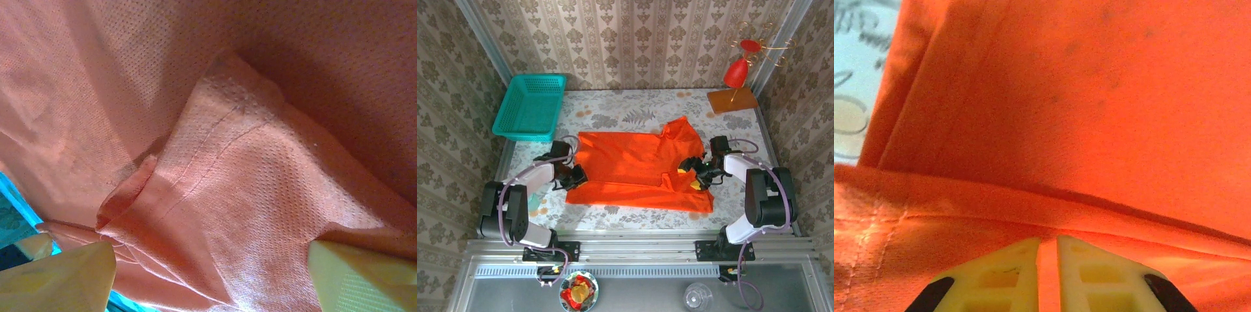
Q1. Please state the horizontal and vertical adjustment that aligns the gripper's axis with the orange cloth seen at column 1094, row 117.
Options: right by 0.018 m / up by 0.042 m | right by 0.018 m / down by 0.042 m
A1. right by 0.018 m / up by 0.042 m

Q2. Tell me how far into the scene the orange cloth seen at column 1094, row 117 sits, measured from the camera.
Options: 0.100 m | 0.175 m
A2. 0.100 m

